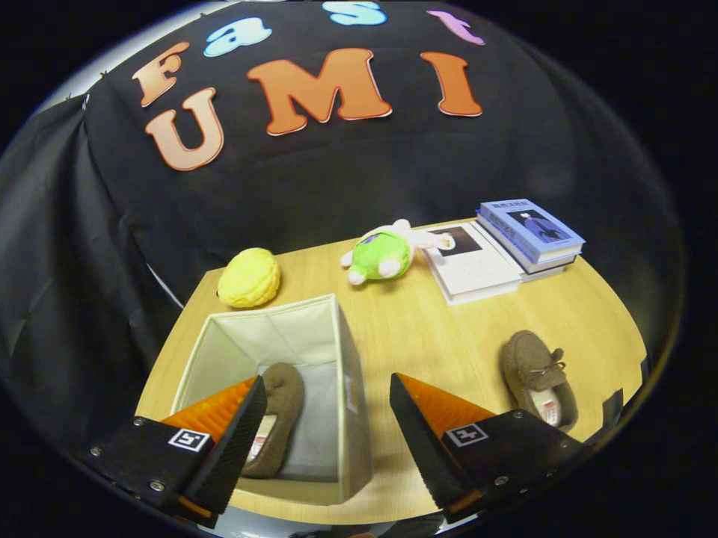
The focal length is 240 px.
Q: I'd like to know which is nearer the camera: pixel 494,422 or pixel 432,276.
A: pixel 494,422
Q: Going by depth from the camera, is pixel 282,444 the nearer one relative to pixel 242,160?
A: yes
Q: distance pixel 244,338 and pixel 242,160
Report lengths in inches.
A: 23.6
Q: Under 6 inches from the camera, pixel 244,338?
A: no
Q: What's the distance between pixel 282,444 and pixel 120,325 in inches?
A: 34.3
